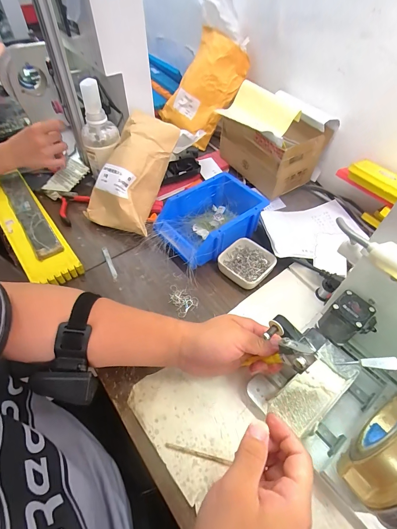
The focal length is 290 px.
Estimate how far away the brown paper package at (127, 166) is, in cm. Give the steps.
Edges: (149, 115), (111, 228)
Real size ≈ 22.9 cm
Size in the image = √((149 - 111)² + (228 - 115)²) = 119 px
Distance = focal length · real size / size in the image = 290 · 22.9 / 119 = 55.8 cm
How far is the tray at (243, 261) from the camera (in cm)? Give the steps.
Edges: (227, 247), (265, 278)
Real size ≈ 8.5 cm
Size in the image = √((265 - 227)² + (278 - 247)²) = 49 px
Distance = focal length · real size / size in the image = 290 · 8.5 / 49 = 50.3 cm
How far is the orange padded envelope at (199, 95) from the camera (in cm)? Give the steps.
Edges: (231, 38), (184, 129)
Real size ≈ 25.3 cm
Size in the image = √((231 - 184)² + (129 - 38)²) = 102 px
Distance = focal length · real size / size in the image = 290 · 25.3 / 102 = 71.9 cm
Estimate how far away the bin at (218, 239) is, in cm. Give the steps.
Edges: (173, 253), (261, 194)
Real size ≈ 19.6 cm
Size in the image = √((261 - 173)² + (253 - 194)²) = 106 px
Distance = focal length · real size / size in the image = 290 · 19.6 / 106 = 53.6 cm
